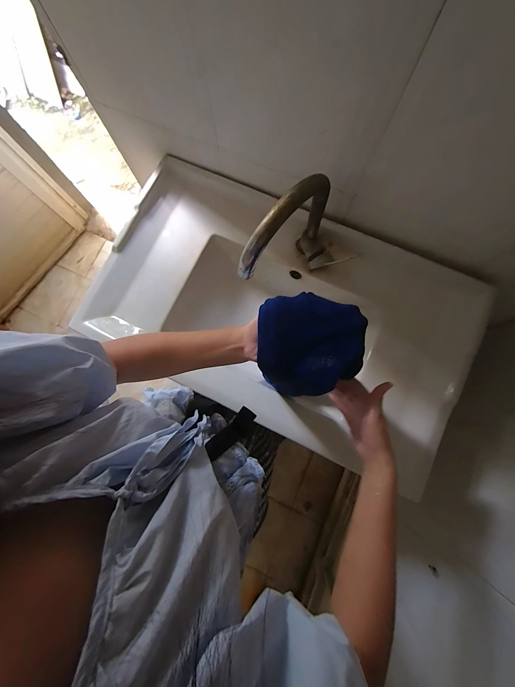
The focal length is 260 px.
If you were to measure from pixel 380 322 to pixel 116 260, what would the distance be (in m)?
0.616

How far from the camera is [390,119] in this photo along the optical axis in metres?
0.368

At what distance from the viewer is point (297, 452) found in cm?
118.6

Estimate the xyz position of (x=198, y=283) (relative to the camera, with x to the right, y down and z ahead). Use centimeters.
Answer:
(-14.3, -14.5, 62.7)

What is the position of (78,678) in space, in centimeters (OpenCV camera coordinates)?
(-8.6, 16.1, 12.5)

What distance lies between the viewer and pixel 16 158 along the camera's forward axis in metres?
1.073

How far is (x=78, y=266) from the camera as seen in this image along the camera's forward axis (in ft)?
4.775

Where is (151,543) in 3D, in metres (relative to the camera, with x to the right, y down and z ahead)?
(-0.074, 0.139, 0.181)

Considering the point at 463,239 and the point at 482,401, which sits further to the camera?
the point at 482,401

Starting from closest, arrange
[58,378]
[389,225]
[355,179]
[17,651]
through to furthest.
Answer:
[17,651], [58,378], [355,179], [389,225]

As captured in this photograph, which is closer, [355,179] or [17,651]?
[17,651]

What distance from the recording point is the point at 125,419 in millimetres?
244

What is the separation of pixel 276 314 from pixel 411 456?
42.8 centimetres

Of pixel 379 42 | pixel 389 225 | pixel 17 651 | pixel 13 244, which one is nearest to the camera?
pixel 17 651

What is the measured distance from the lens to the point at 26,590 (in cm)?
13.4

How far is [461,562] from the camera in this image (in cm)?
54.3

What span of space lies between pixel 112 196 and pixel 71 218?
0.403 m

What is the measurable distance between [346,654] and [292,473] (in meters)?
1.088

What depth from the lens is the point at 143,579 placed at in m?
0.166

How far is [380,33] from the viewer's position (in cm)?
31.2

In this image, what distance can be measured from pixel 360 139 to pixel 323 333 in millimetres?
340

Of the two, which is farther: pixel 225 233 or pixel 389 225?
pixel 225 233

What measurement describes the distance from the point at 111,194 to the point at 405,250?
5.885 ft
